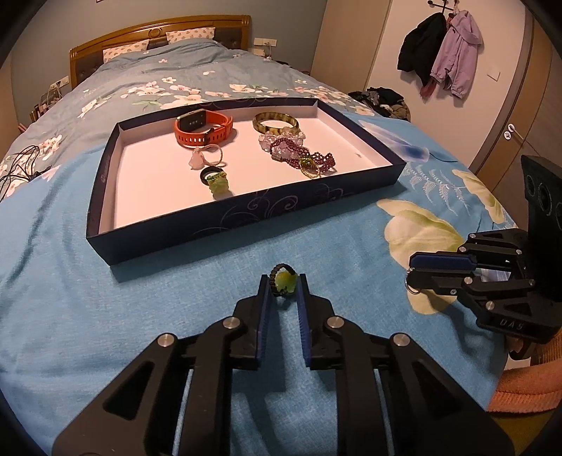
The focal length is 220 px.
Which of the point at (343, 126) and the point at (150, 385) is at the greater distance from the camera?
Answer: point at (343, 126)
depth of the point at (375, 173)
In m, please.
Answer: 0.190
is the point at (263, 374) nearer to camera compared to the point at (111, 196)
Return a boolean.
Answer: true
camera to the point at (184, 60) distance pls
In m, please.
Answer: 1.047
